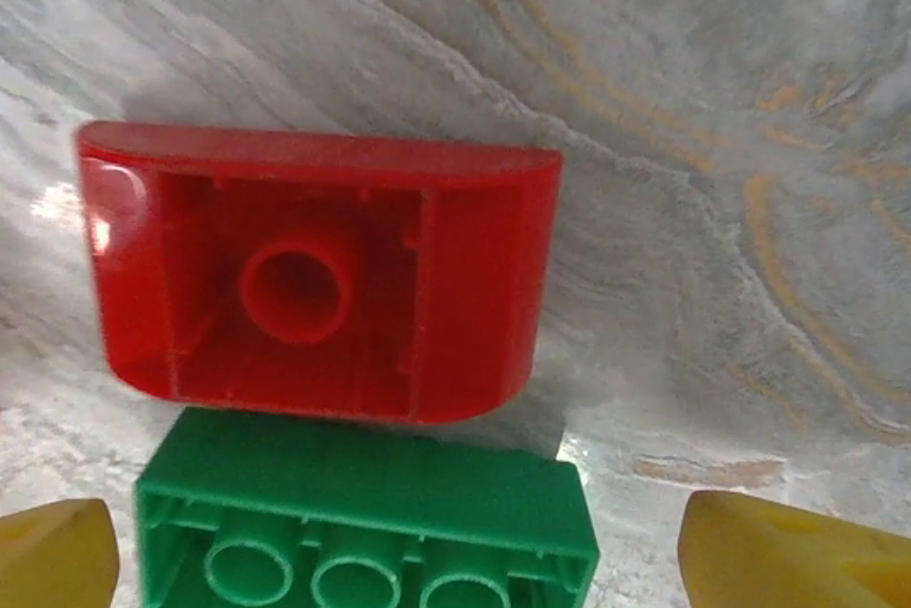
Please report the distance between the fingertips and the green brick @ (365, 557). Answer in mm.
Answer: 7 millimeters
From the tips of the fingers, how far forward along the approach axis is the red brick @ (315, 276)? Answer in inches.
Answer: 0.3 inches
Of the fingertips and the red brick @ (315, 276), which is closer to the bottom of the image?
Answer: the fingertips
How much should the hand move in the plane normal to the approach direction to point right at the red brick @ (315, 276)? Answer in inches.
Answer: 0.4 inches left / 1.4 inches up
